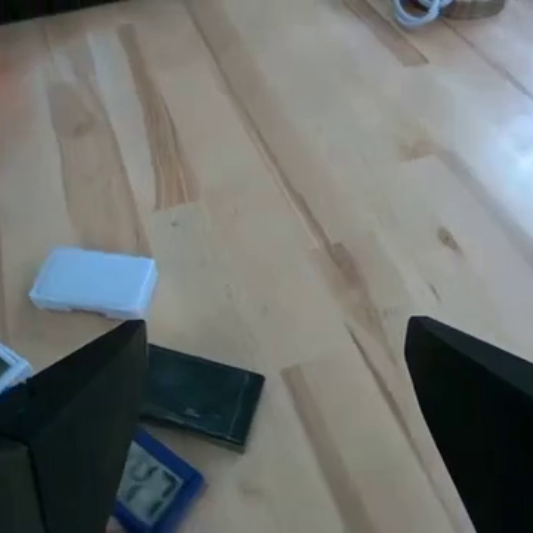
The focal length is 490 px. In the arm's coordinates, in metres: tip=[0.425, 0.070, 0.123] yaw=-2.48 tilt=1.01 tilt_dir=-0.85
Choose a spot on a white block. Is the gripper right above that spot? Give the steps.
White block: pixel (95, 280)
Where the gripper would land: (296, 483)
Error right in the picture ≈ -0.103 m
Error up in the picture ≈ 0.100 m
Picture right, in the arm's axes = (cos(yaw), sin(yaw)) = (cos(-2.48), sin(-2.48)) = (-0.789, -0.614)
Picture up, in the arm's axes = (-sin(yaw), cos(yaw)) = (0.614, -0.789)
Move = error right * picture right + error up * picture up = -0.103 * (-0.789, -0.614) + 0.100 * (0.614, -0.789) = (0.143, -0.016) m
Target = tip + move = (0.425, 0.070) + (0.143, -0.016) = (0.568, 0.054) m
Distance to move = sqrt(0.143^2 + (-0.016)^2) = 0.144 m
Lined up (within 0.02 m)? 0.144 >= 0.02, so no
